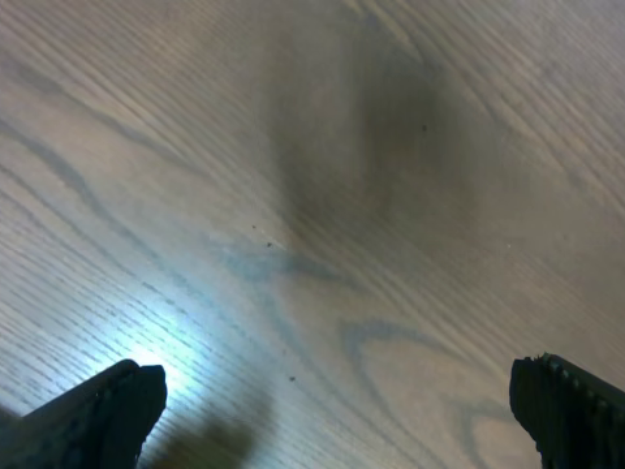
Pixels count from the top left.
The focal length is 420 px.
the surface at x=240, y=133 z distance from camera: 31.7 centimetres.
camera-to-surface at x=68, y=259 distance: 29.4 centimetres.
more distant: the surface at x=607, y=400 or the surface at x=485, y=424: The surface at x=485, y=424.
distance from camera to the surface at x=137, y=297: 29.8 centimetres.
